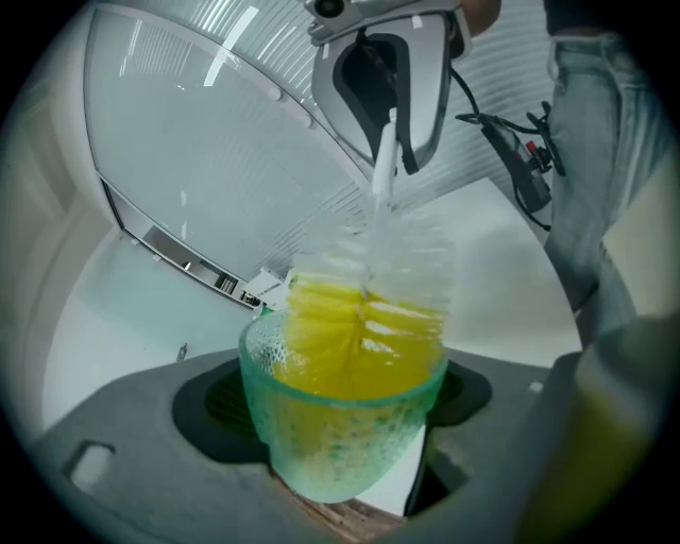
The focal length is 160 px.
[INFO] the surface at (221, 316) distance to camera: 1659 mm
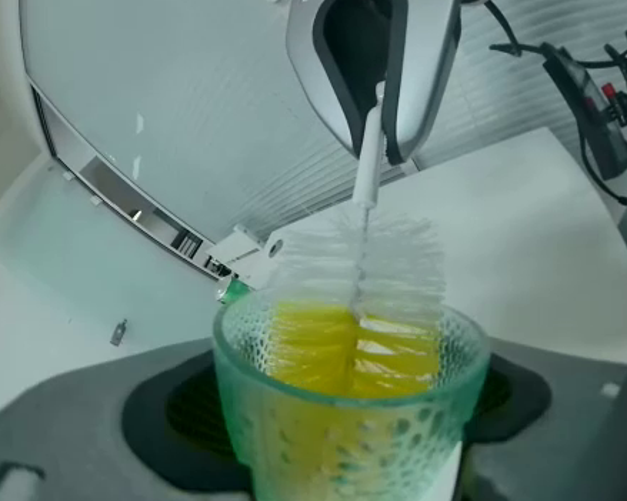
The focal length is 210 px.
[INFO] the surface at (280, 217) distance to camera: 814 mm
